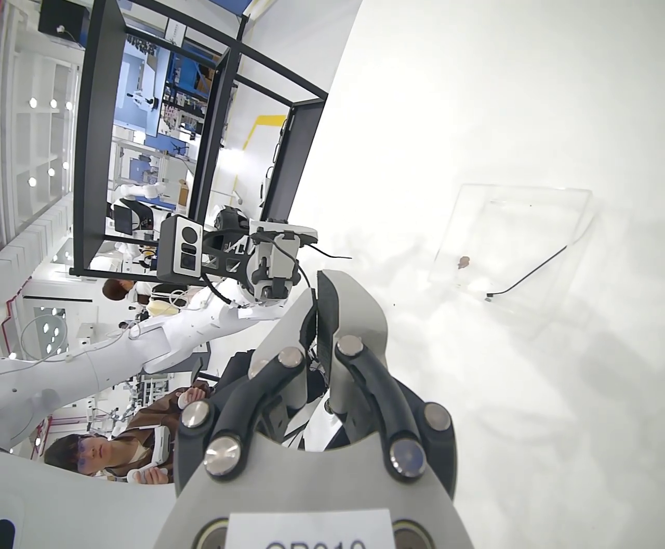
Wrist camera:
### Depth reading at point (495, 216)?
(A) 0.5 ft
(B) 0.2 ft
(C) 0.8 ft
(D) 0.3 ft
C

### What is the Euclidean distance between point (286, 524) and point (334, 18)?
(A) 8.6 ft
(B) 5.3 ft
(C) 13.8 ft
A

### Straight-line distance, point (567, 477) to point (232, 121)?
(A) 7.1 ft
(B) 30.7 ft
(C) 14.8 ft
C

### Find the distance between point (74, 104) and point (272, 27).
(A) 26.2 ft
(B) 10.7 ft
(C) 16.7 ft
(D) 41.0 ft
B

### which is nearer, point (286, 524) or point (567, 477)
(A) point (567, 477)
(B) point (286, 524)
B

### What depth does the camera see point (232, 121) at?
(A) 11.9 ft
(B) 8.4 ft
A

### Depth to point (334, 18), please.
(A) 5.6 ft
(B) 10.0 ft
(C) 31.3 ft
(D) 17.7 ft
A

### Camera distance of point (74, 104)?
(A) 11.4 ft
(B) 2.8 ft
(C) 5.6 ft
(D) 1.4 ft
A

